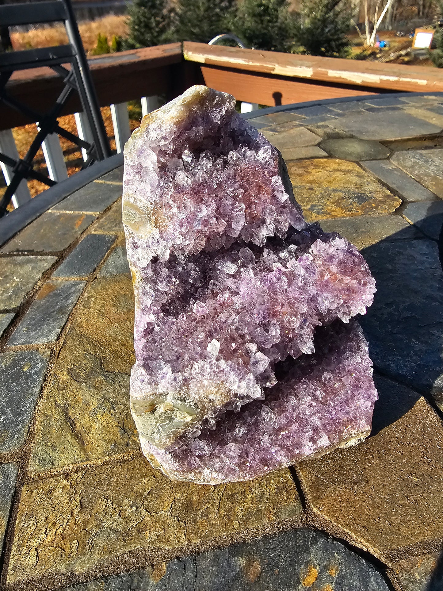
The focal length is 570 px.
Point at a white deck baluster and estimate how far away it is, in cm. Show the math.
Position in the image: (54, 157)
Opposite edges: (38, 123), (60, 180)
Apparent span = √((60 - 38)² + (180 - 123)²) = 61 px
Actual span ≈ 22.0 cm
Distance from the camera = focal length · actual span / apparent span = 570 · 22.0 / 61 = 205.6 cm
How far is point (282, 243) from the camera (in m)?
0.789
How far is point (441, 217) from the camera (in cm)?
120.8
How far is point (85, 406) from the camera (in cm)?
87.3
